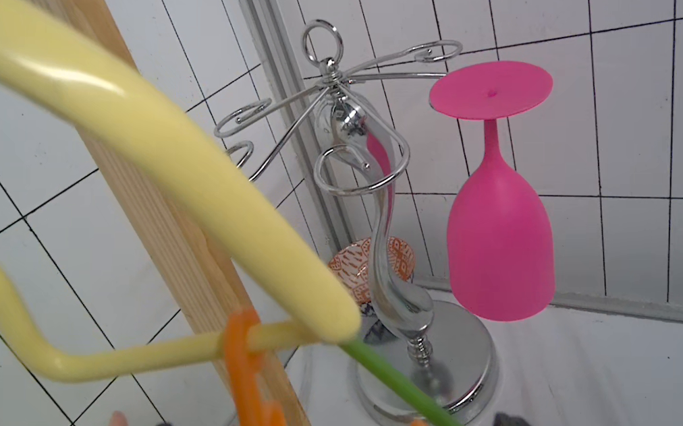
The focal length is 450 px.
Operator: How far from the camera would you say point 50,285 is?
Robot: 365 mm.
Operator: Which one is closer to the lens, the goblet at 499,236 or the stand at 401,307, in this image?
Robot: The goblet.
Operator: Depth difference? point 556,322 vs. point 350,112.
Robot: 134 mm.
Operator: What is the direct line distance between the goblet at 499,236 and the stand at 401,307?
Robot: 127 mm.
